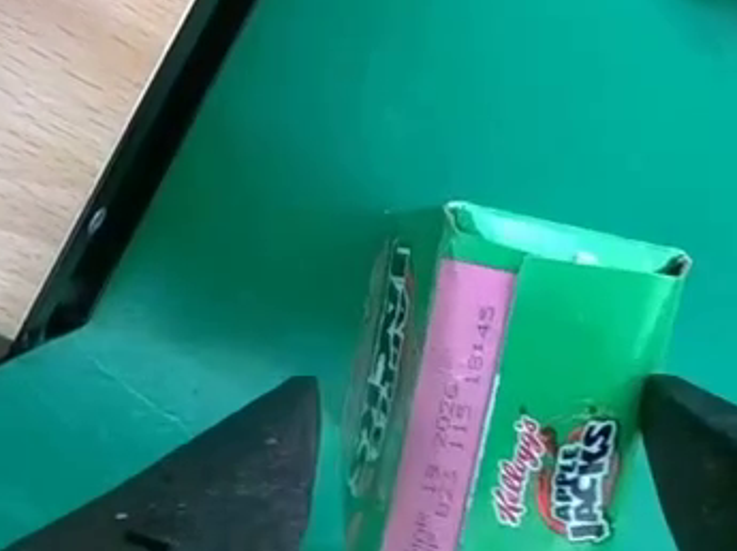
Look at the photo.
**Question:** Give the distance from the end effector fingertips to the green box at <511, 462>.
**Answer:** Close to 0.009 m.

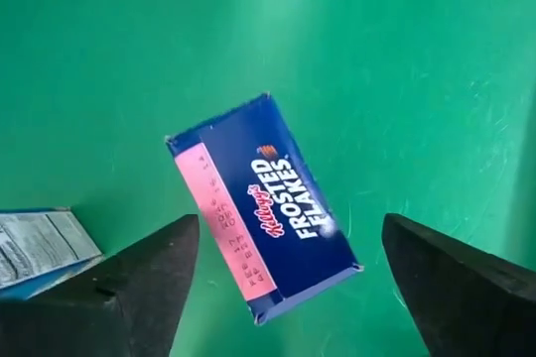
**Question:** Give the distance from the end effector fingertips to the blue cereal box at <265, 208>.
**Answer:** Close to 0.021 m.

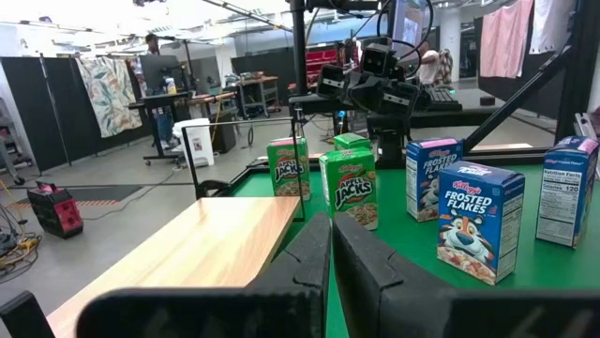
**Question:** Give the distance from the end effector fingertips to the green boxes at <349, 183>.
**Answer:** Close to 0.334 m.

